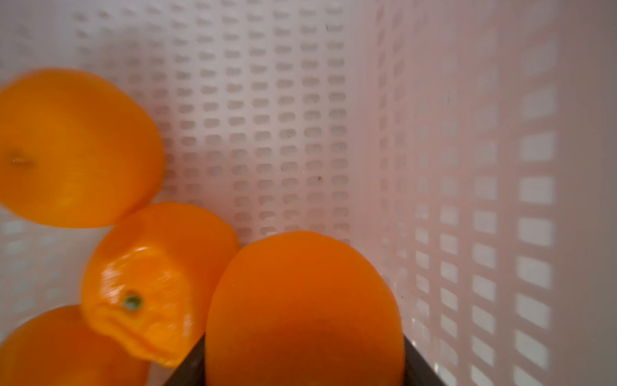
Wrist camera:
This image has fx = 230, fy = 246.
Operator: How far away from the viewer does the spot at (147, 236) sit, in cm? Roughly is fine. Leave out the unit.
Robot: 10
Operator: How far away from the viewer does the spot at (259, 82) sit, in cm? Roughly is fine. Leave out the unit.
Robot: 15
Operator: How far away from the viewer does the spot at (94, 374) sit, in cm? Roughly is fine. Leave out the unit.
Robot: 11
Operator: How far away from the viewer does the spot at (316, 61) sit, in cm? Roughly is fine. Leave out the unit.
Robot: 15
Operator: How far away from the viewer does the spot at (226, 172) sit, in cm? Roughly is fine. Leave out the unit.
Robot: 15
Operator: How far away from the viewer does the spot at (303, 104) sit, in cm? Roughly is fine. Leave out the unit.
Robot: 15
